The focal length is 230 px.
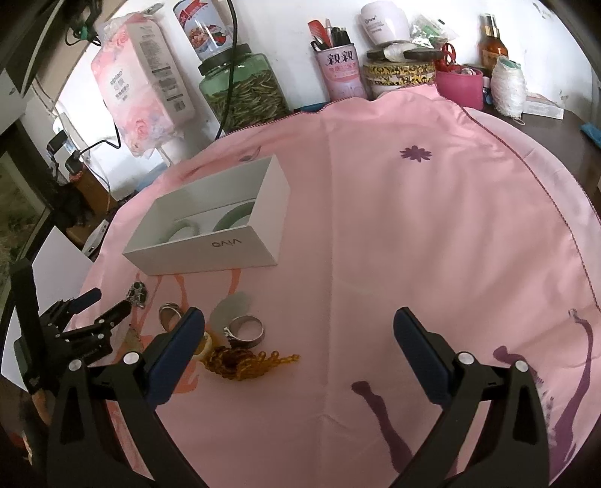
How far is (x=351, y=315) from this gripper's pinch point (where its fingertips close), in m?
0.03

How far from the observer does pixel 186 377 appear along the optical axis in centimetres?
14.3

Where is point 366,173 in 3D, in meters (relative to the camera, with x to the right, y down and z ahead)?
(0.066, -0.070, 0.212)

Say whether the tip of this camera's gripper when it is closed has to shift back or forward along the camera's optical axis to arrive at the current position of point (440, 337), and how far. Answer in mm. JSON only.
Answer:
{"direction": "back", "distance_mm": 54}

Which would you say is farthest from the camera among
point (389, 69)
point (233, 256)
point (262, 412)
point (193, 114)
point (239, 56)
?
point (193, 114)

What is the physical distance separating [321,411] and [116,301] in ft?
0.98

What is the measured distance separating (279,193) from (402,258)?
0.12 m

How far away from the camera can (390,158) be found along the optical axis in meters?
0.21

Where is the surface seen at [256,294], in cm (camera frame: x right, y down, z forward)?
(-3.2, 3.8, 17.2)

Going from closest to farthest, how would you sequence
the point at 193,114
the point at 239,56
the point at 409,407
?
1. the point at 409,407
2. the point at 239,56
3. the point at 193,114

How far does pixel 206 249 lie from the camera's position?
17.7 cm

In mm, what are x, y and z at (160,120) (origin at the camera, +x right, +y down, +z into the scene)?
(-226, -204, 286)

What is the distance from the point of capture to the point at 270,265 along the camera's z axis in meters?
0.18

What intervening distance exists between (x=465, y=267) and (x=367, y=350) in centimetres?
8.4

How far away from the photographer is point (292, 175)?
0.26 meters

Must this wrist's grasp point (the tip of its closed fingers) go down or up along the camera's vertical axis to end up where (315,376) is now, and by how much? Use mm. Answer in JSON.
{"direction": "down", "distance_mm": 40}

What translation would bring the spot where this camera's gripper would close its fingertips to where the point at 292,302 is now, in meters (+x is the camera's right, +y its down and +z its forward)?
(-0.005, 0.003, 0.027)

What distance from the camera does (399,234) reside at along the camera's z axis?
157 mm

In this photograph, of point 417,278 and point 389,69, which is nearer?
point 417,278

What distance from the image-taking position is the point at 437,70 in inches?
8.31

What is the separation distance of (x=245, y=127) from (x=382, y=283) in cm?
30.2

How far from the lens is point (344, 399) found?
104 millimetres

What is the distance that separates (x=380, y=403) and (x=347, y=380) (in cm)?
2.4

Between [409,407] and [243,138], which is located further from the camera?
[243,138]

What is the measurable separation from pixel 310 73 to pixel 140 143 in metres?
0.32

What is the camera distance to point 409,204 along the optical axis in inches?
6.71

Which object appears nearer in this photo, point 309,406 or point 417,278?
point 309,406
